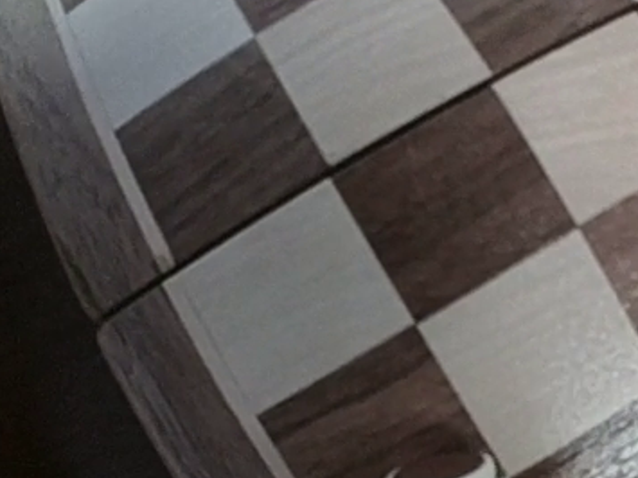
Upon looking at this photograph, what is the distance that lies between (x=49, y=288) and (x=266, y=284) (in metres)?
0.067

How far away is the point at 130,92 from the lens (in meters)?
0.107

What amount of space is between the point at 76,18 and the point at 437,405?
0.100 meters

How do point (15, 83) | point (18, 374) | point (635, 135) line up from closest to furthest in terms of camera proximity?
1. point (635, 135)
2. point (15, 83)
3. point (18, 374)

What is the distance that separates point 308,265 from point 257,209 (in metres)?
0.013

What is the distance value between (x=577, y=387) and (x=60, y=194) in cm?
9.7

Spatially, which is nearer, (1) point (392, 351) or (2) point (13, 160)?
(1) point (392, 351)

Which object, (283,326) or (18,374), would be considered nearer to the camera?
(283,326)

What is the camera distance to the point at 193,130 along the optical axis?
0.340 ft

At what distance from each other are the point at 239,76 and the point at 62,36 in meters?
0.041

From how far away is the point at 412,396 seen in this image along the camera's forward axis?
93mm

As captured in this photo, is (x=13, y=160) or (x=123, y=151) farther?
(x=13, y=160)

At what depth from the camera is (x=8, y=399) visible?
0.136 metres

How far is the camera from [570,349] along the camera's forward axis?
89 mm

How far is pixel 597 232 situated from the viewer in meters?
0.090

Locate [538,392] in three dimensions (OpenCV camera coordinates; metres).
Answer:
(0.035, 0.025, 0.090)

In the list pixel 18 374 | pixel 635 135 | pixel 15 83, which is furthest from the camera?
pixel 18 374

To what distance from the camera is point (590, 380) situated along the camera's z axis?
8.8 centimetres

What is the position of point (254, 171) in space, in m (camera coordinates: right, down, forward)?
(-0.011, -0.011, 0.101)

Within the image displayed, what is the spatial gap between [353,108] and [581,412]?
6.2cm

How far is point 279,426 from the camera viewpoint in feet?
0.317

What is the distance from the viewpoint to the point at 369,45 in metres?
0.099

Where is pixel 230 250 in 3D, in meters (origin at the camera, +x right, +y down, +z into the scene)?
(-0.015, 0.002, 0.100)
